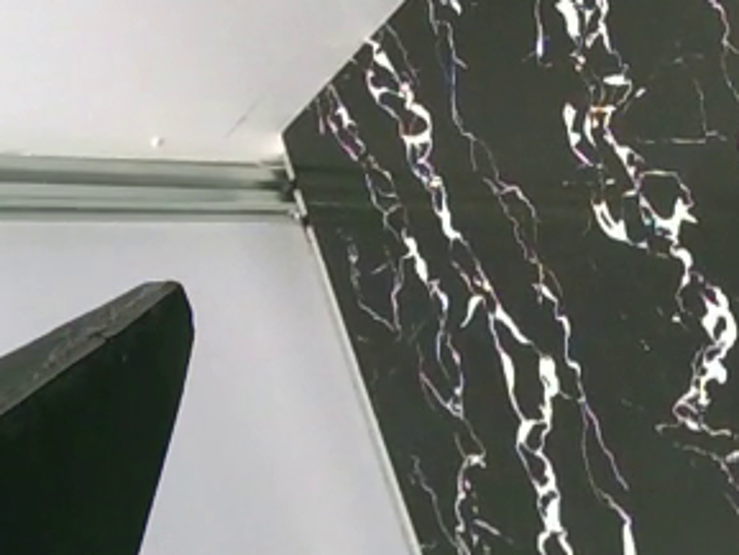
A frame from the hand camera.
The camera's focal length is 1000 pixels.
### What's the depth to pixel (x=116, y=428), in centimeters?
12.8cm from the camera.

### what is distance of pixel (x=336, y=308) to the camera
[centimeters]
65.6cm from the camera.

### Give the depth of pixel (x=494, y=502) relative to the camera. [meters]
Approximately 0.553m.

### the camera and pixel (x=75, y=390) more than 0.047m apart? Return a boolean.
true

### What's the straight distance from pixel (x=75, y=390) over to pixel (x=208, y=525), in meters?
Looks like 0.511m.

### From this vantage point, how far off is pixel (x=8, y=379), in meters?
I'd say 0.109m.

